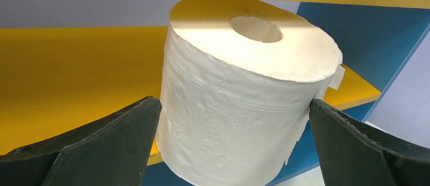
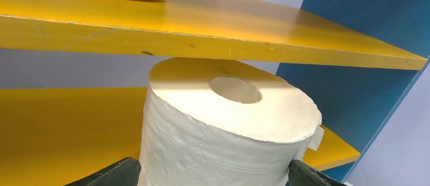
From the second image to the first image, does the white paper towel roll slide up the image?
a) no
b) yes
b)
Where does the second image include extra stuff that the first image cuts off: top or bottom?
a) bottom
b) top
b)
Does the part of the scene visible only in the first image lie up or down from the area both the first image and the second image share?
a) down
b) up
a)
